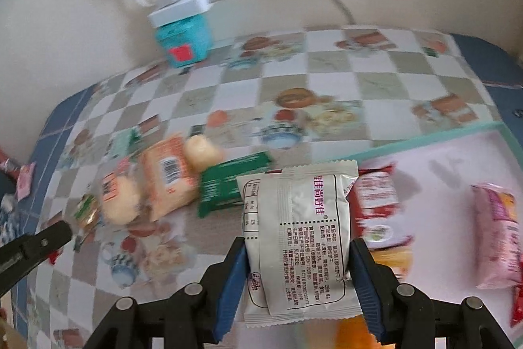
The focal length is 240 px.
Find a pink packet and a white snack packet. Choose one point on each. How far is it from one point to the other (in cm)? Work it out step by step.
Pink packet: pixel (498, 232), depth ≈ 15.3 cm
White snack packet: pixel (298, 240), depth ≈ 10.9 cm
Difference across the image ≈ 17.4 cm
Depth difference = 15.3 − 10.9 = 4.4 cm
Distance = √(difference across the image² + depth difference²) = √(17.4² + 4.4²) = 17.9 cm
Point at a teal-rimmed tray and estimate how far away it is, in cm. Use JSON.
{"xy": [431, 137], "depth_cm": 22.0}
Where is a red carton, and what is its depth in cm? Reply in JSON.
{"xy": [377, 197], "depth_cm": 19.6}
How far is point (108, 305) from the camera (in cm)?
19.0
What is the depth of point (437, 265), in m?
0.183
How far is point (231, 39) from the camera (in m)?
0.406
